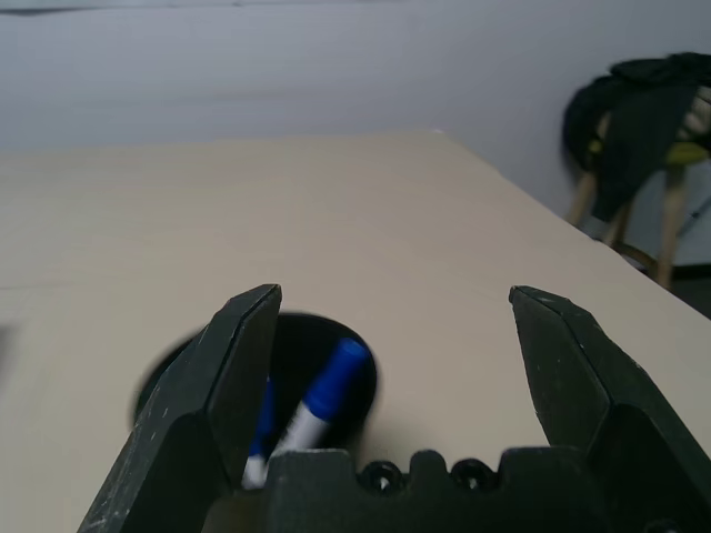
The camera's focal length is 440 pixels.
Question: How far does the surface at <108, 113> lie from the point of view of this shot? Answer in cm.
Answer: 133.2 cm

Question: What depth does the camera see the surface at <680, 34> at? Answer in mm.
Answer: 1463 mm

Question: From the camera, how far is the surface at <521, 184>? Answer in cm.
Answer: 164.8 cm

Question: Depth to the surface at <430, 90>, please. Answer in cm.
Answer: 144.0 cm

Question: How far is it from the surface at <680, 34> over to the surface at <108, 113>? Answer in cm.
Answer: 187.4 cm

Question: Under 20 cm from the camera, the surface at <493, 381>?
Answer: no

